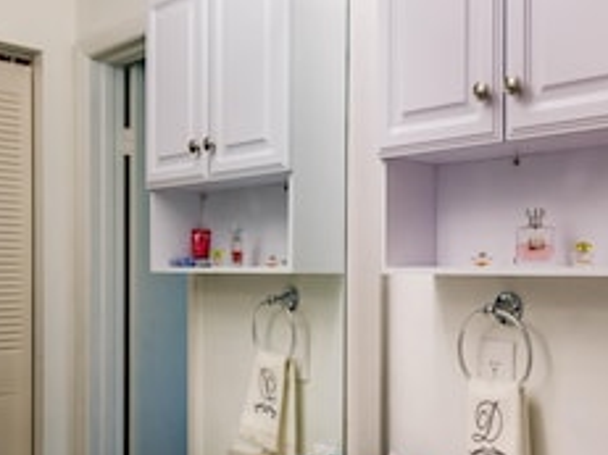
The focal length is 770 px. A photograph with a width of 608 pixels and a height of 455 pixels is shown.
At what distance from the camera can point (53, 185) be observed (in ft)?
4.02

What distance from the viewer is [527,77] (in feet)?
3.77

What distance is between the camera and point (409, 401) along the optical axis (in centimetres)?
154

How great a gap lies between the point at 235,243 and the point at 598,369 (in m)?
0.70

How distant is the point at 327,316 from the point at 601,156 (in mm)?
635

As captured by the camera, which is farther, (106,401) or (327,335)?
(327,335)

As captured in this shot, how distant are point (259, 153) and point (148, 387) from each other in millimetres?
469

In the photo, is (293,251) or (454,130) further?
(293,251)

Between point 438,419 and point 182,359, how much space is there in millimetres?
500

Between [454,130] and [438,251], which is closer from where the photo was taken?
[454,130]

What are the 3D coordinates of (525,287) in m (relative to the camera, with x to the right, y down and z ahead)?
(0.40, 0.11, 1.33)

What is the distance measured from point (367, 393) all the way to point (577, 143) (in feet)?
2.21

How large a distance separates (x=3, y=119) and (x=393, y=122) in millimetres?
596

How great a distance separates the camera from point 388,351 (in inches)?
62.7

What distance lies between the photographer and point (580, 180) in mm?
1260

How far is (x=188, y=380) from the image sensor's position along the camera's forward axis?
141cm

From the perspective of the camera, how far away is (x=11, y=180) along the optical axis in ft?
3.91

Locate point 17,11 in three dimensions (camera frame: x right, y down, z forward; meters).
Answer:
(-0.39, -0.30, 1.20)

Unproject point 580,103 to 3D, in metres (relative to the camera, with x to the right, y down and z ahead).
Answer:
(0.41, -0.18, 1.08)

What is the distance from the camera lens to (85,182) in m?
1.26

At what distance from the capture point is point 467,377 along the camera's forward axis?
1419 mm
